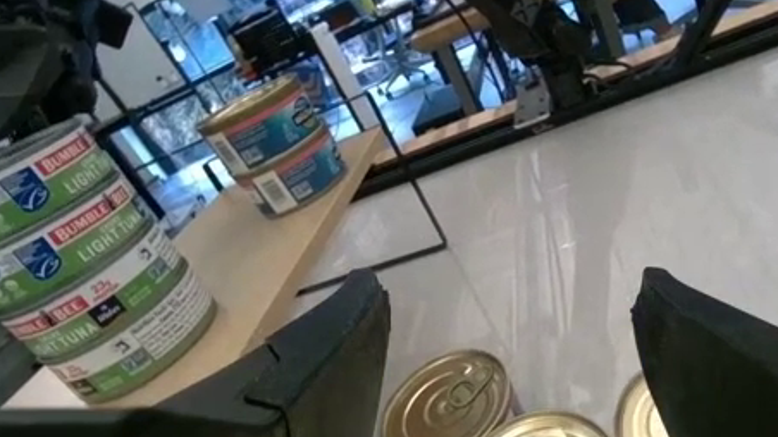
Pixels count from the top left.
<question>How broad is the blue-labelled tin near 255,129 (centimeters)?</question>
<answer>approx. 4.8 centimetres</answer>
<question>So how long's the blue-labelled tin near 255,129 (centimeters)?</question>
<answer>approx. 7.6 centimetres</answer>
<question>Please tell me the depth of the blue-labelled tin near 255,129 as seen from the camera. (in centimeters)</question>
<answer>approx. 39.7 centimetres</answer>
